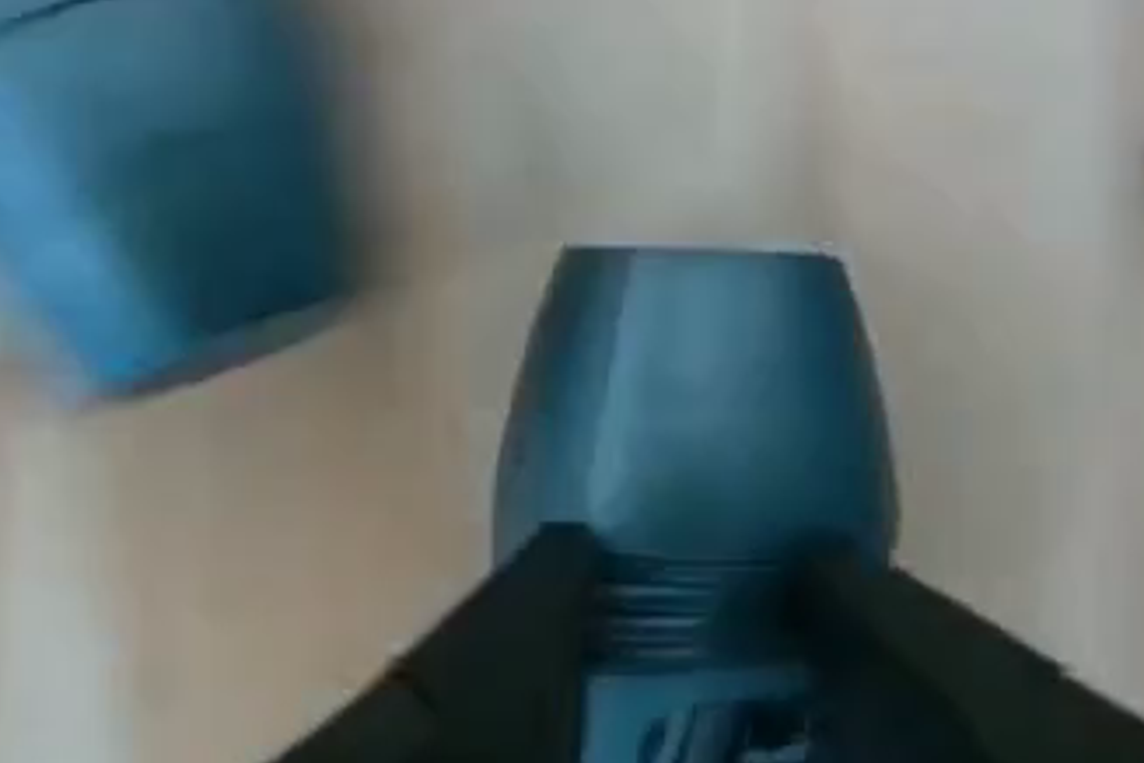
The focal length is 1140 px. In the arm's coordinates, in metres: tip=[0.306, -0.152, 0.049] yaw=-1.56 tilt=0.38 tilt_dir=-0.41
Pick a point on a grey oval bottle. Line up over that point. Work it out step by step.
Grey oval bottle: pixel (690, 439)
Where the gripper would land: (695, 576)
Gap right in the picture ≈ -0.002 m
Gap up in the picture ≈ 0.014 m
Picture right, in the arm's axes = (cos(yaw), sin(yaw)) = (cos(-1.56), sin(-1.56)) = (0.011, -1.000)
Picture up, in the arm's axes = (-sin(yaw), cos(yaw)) = (1.000, 0.011)
Move = gap right · picture right + gap up · picture up = -0.002 · (0.011, -1.000) + 0.014 · (1.000, 0.011) = (0.014, 0.002) m
Goal = tip + move = (0.306, -0.152) + (0.014, 0.002) = (0.320, -0.150) m
Length of the move = √(0.014² + 0.002²) = 0.014 m
Lined up to begin with (within 0.02 m)? 0.014 < 0.02, so yes
